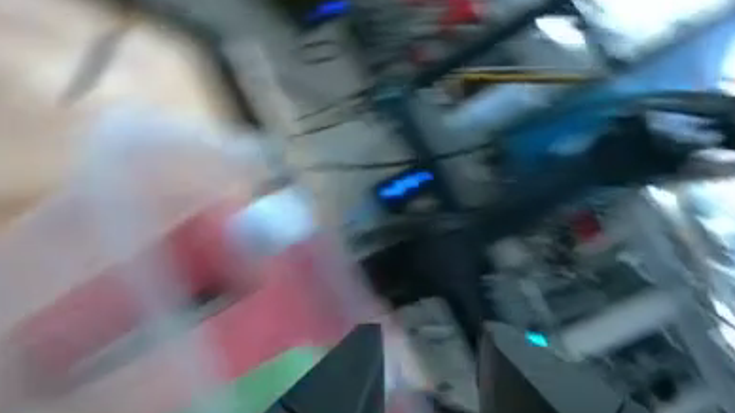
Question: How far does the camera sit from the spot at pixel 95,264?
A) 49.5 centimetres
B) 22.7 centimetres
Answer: B

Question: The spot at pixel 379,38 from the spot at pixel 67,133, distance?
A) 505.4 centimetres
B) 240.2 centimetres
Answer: A

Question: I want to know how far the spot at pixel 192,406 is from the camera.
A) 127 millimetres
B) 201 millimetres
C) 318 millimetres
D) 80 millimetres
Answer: B

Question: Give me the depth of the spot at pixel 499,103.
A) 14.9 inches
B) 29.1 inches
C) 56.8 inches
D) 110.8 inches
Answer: C

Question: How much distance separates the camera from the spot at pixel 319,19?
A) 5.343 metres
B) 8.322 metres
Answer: A

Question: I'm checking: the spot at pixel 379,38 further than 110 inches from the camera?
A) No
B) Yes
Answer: B

